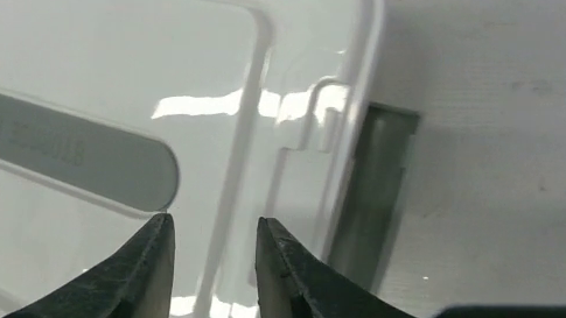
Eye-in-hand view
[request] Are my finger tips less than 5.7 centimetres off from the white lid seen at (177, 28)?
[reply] No
